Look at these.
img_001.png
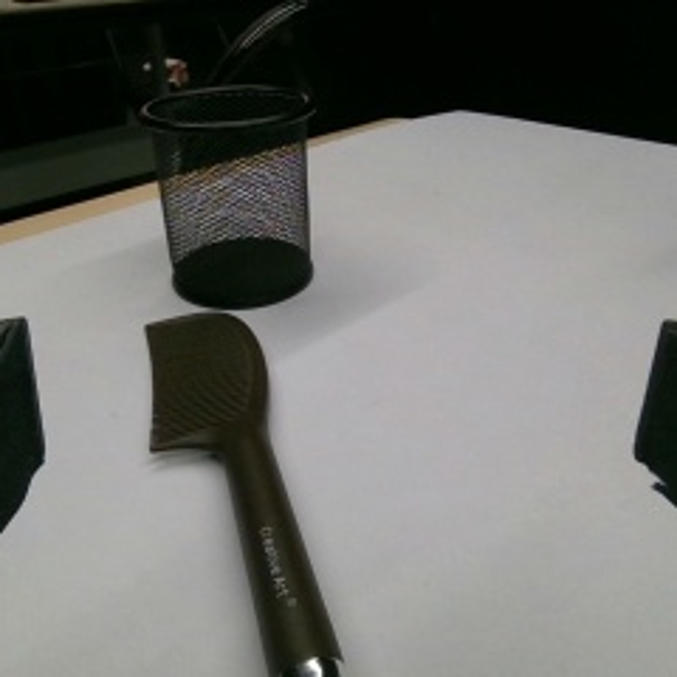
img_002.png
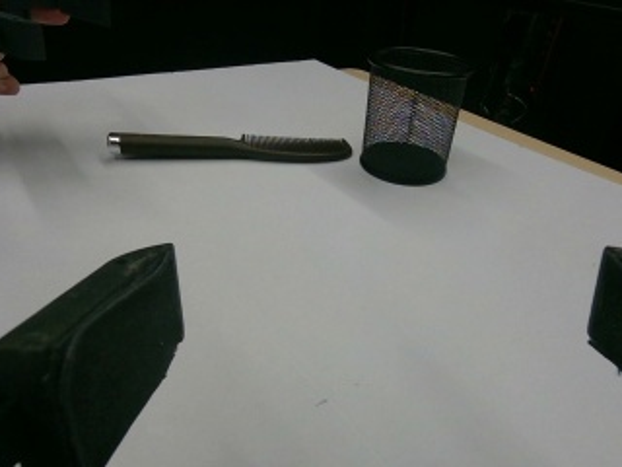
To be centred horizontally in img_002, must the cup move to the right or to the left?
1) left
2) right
1

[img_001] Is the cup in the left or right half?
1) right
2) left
2

